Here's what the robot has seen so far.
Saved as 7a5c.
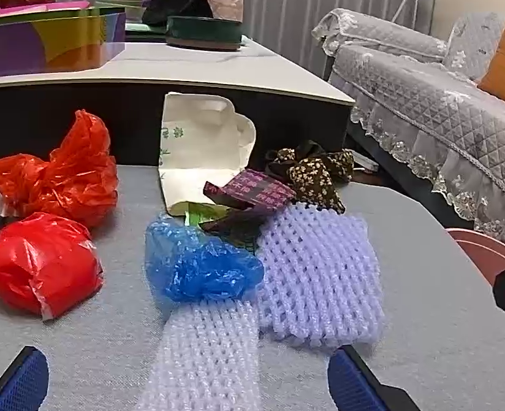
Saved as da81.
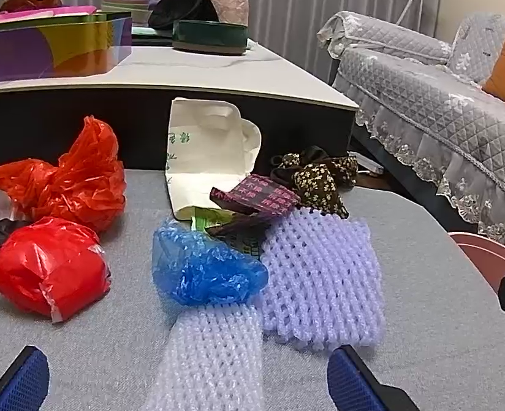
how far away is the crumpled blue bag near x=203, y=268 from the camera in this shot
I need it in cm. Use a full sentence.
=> The crumpled blue bag near x=203, y=268 is at a depth of 21.9 cm.
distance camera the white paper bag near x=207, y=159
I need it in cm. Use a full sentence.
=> The scene depth at the white paper bag near x=207, y=159 is 38.9 cm.
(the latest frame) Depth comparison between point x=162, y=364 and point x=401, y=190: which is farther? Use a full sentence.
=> Of point x=162, y=364 and point x=401, y=190, the camera is farther from point x=401, y=190.
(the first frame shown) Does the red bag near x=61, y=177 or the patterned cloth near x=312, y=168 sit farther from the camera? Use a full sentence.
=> Between the patterned cloth near x=312, y=168 and the red bag near x=61, y=177, the one that lies farther from the camera is the patterned cloth.
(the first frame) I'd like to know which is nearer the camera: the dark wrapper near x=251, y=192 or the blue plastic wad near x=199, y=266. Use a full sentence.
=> Between the dark wrapper near x=251, y=192 and the blue plastic wad near x=199, y=266, the one that comes first in depth is the blue plastic wad.
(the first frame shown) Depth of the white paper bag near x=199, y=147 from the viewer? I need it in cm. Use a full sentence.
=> The distance from the camera to the white paper bag near x=199, y=147 is 38.3 cm.
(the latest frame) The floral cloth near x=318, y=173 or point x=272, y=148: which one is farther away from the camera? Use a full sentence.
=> Between the floral cloth near x=318, y=173 and point x=272, y=148, the one lying at greater depth is point x=272, y=148.
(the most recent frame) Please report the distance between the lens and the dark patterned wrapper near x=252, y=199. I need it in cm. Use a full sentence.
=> Along the camera's viewing axis, the dark patterned wrapper near x=252, y=199 is 31.5 cm out.
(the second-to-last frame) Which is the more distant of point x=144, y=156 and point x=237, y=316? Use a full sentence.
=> Out of point x=144, y=156 and point x=237, y=316, the one further from the camera is point x=144, y=156.
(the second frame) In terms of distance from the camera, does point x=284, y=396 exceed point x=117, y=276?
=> No.
